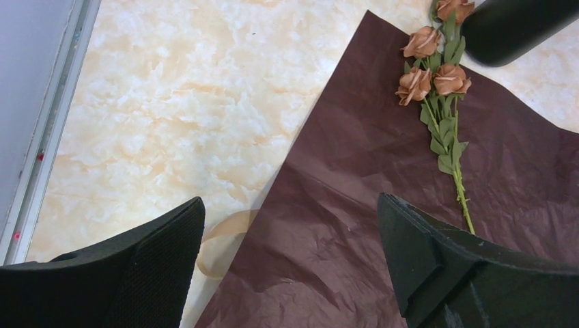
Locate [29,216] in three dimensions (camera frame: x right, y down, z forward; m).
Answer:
(-0.292, 0.058, 0.321)

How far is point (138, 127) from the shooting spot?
0.353m

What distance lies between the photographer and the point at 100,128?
1.133 ft

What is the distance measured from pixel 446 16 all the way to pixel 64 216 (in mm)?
557

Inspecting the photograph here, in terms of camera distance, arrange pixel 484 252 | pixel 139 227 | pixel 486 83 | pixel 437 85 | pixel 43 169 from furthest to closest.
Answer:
1. pixel 486 83
2. pixel 437 85
3. pixel 43 169
4. pixel 139 227
5. pixel 484 252

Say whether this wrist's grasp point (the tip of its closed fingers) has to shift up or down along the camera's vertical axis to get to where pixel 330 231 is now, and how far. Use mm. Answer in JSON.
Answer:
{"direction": "down", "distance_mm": 63}

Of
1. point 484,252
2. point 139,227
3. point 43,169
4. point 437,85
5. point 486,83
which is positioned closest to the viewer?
point 484,252

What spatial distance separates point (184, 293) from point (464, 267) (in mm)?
103

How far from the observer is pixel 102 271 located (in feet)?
0.222

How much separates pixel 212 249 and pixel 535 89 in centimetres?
53.3

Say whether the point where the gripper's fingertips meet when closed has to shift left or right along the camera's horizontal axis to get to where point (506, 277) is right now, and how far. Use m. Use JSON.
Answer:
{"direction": "right", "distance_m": 0.044}

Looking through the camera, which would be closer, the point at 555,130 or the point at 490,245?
the point at 490,245

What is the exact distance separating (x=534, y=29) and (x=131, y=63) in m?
0.510

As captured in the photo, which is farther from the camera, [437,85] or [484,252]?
[437,85]

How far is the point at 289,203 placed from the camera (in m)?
0.360

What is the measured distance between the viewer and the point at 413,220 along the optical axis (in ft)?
0.356

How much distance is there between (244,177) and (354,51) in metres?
0.235

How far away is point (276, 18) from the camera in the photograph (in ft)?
1.338

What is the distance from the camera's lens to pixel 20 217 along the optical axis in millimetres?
326

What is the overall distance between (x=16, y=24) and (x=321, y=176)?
0.386 m

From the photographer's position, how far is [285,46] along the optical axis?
1.320 ft

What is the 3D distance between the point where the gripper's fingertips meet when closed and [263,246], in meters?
0.210

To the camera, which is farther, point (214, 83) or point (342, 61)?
point (342, 61)

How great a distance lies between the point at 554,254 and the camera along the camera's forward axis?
410 millimetres

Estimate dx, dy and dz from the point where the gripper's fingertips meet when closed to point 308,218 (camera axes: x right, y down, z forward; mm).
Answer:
(18, 47, 211)

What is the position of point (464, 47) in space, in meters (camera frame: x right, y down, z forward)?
(0.257, -0.176, 0.441)

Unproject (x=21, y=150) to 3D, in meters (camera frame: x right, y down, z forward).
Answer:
(-0.325, -0.016, 0.347)
